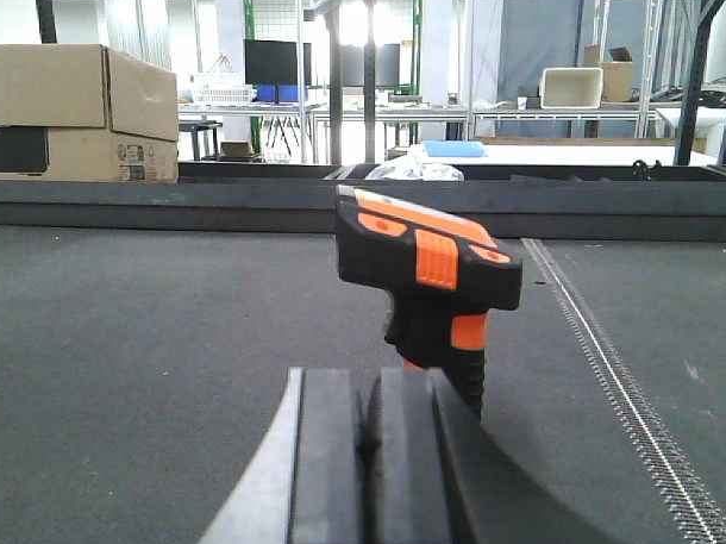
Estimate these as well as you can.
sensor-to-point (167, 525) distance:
0.34 m
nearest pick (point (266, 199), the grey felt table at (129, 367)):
the grey felt table at (129, 367)
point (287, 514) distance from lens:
0.08 m
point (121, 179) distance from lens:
1.02 m
